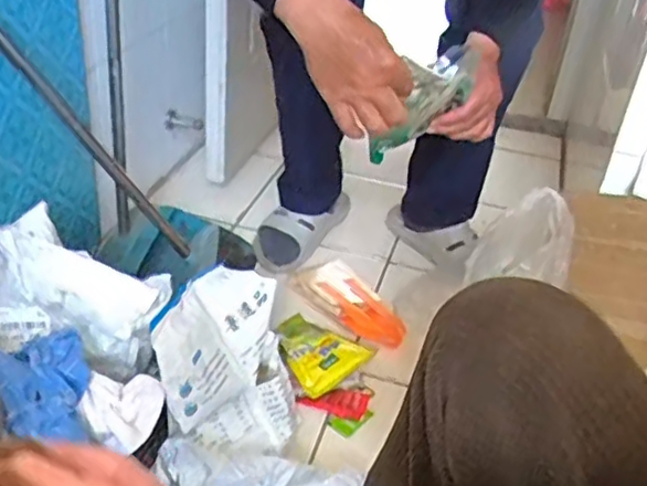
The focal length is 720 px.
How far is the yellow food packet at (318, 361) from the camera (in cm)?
110.3
